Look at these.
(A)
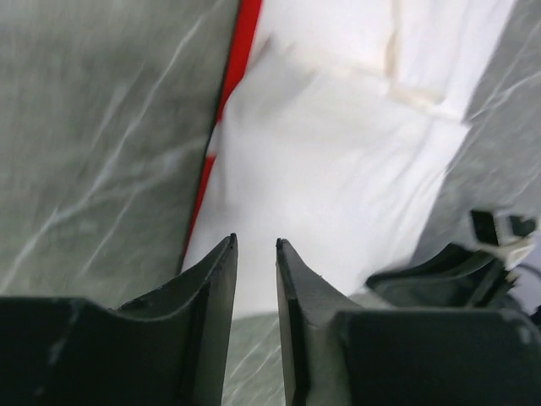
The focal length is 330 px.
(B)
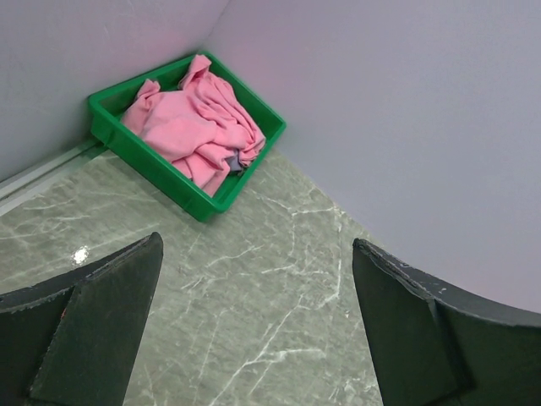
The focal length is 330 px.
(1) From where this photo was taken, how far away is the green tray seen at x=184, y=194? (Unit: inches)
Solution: 20 inches
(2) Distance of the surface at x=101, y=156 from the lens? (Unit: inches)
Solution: 19 inches
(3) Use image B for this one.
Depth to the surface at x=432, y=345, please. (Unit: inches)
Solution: 3 inches
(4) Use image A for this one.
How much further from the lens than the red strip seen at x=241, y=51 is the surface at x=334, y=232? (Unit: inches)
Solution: 4 inches
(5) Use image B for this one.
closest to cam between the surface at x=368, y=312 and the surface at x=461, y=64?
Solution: the surface at x=368, y=312
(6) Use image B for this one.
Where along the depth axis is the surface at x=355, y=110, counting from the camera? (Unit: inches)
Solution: 28 inches
